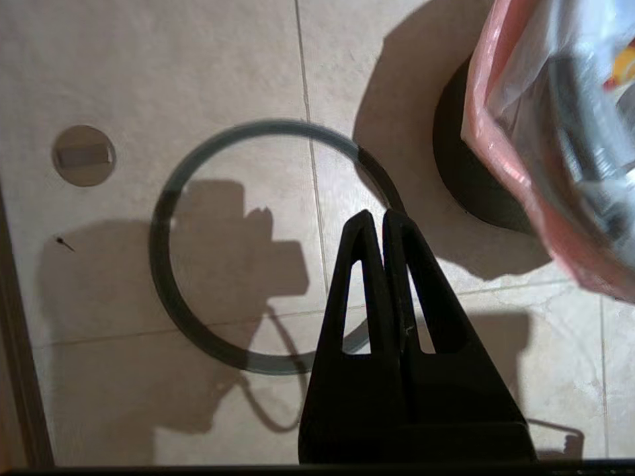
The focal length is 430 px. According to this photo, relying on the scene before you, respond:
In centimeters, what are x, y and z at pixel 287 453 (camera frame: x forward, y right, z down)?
(46.4, -3.3, 23.4)

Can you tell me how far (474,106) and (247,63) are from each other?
0.28 metres

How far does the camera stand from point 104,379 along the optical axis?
445 mm

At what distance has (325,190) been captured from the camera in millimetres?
440

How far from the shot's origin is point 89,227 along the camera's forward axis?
1.408 feet

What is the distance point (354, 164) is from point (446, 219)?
0.11 meters

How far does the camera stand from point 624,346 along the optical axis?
468mm

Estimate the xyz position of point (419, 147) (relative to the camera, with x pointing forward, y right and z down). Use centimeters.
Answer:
(44.3, 10.6, -9.4)

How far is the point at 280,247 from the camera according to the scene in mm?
443

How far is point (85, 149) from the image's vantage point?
1.385 feet

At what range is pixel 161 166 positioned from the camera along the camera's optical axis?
42.9 centimetres

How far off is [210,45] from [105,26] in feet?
0.32

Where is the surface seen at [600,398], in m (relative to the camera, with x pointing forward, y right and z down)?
(0.472, 0.324, 0.184)

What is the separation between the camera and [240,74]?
16.96 inches

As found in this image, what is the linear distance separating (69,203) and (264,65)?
233 mm

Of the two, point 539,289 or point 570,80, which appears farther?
point 539,289

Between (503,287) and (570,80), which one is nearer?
(570,80)

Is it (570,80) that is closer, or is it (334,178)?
(570,80)

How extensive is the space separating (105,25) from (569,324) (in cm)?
57.0

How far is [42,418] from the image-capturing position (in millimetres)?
441

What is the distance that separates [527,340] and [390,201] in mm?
219
